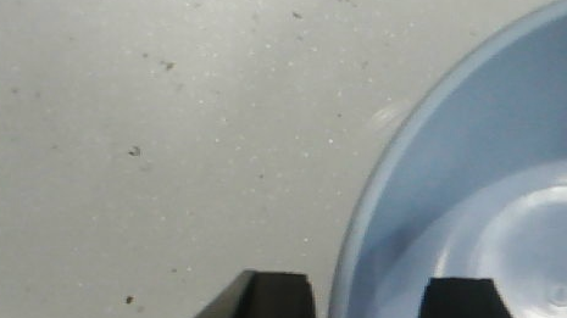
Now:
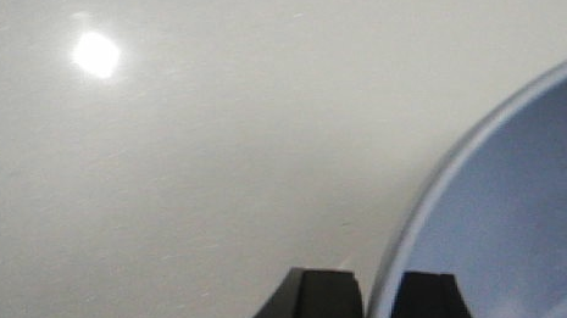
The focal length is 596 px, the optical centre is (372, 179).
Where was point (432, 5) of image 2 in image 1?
out of view
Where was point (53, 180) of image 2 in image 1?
[367, 59]
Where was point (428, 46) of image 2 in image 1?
out of view
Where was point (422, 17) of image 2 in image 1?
out of view
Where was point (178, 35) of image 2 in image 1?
out of view
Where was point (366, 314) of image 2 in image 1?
on the gripper
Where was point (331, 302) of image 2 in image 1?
on the gripper
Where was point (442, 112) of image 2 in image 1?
out of view
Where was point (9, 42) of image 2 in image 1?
out of view
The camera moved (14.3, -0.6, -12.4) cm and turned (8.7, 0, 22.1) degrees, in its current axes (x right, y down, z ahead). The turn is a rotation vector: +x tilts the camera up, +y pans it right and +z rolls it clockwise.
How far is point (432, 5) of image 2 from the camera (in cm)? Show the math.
Match in image 1: out of view, so can't triangulate
Depth by eye ≈ 32.7 cm
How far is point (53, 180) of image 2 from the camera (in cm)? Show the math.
Match in image 1: (367, 59)
Lens distortion: small
Without the rotation = (367, 59) rotated by (-8.7, 0, -22.1) degrees = (340, 159)
Disparity in x = 340 - 53 = 287 px
Pixels from centre = 340 - 372 = -32 px
Depth = (focal length × move right - pixels from centre × move ahead) / disparity = (596 × 14.3 - (-32) × (-12.4)) / 287 = (8522.8 - 396.8) / 287 = 8126 / 287 = 28.3 cm
